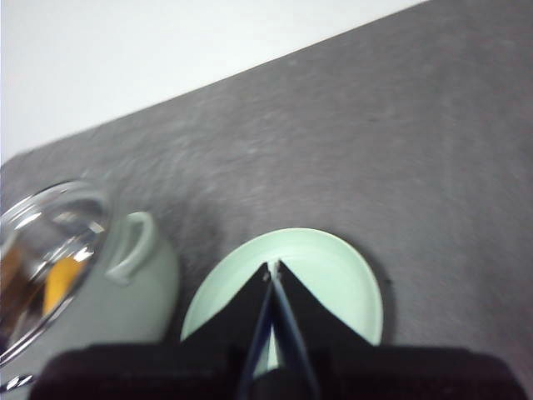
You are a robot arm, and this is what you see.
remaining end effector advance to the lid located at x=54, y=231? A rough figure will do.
31 centimetres.
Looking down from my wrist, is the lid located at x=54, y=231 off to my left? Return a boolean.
True
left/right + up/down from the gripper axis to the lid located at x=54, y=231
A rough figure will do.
Left by 27 centimetres, then down by 14 centimetres.
